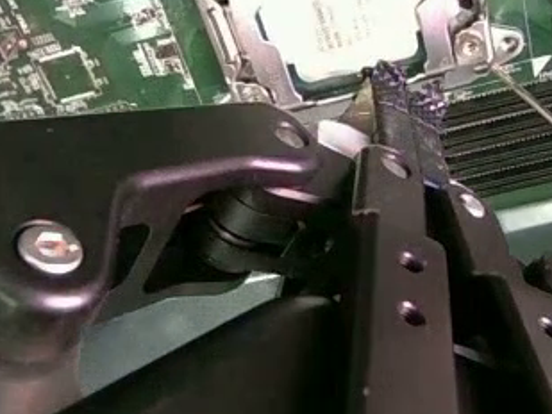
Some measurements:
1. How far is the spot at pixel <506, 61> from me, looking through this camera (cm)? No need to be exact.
22
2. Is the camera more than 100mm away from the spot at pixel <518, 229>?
yes
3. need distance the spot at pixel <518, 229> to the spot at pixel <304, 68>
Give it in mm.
97
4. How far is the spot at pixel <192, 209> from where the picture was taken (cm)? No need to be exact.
11
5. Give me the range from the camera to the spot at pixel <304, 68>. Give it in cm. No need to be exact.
22
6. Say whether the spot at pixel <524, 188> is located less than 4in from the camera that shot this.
no
